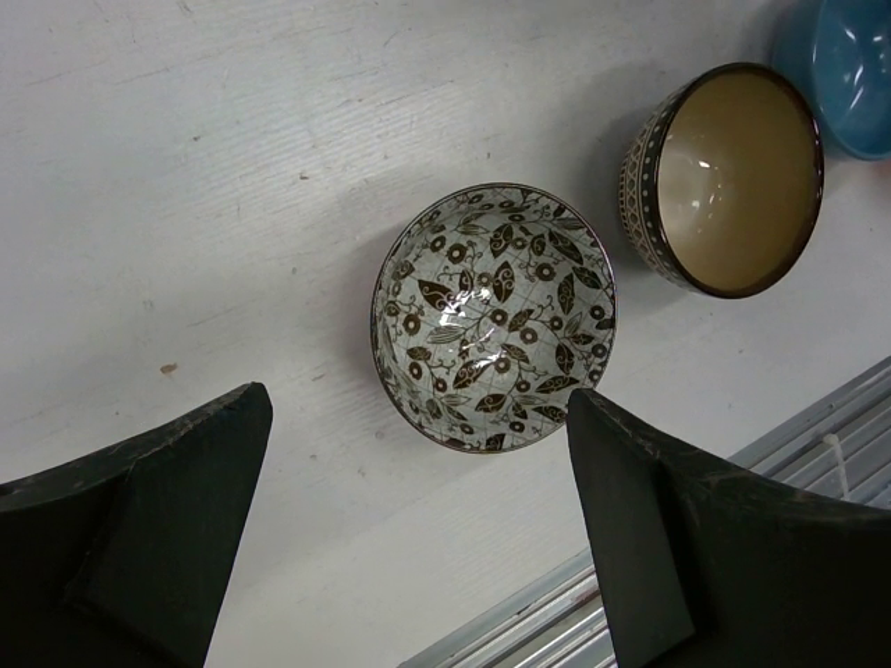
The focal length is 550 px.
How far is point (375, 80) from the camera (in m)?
0.256
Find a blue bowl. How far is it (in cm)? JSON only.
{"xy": [833, 42], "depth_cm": 34.1}
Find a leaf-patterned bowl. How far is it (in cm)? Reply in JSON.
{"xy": [493, 306], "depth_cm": 28.3}
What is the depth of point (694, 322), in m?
0.344
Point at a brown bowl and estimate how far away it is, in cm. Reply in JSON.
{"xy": [721, 170], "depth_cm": 30.9}
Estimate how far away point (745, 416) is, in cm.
37.3
